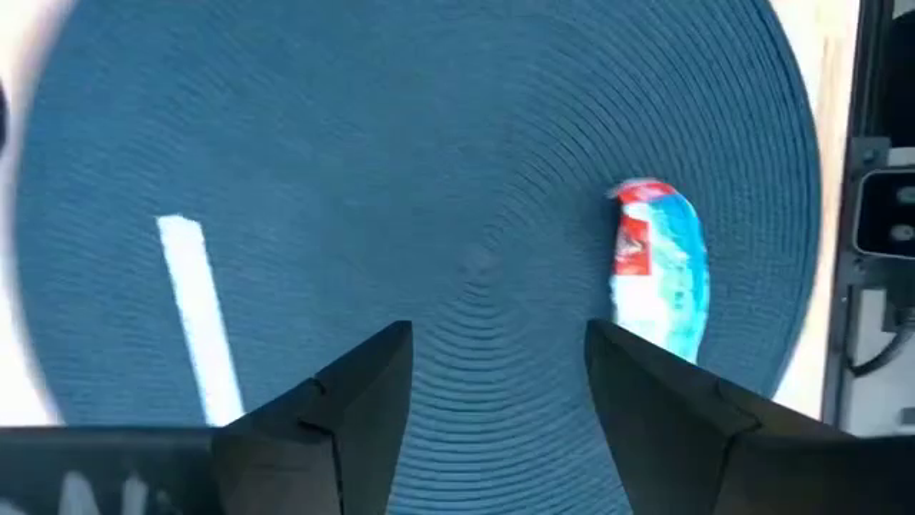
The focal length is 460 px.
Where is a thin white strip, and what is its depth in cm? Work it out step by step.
Position in the image: (200, 332)
Edges: (182, 323), (222, 313)
Size in the image = √((222 − 182)² + (323 − 313)²) = 41 px
Actual size ≈ 1.7 cm
Depth = focal length × actual size ÷ size in the image = 460 × 1.7 ÷ 41 = 19.1 cm
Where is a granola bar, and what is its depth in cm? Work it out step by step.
Position in the image: (661, 272)
Edges: (612, 271), (708, 271)
Size in the image = 708 − 612 = 96 px
Actual size ≈ 4.4 cm
Depth = focal length × actual size ÷ size in the image = 460 × 4.4 ÷ 96 = 21.1 cm
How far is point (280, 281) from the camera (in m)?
0.199
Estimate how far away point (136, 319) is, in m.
0.190
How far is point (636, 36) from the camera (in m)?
0.213
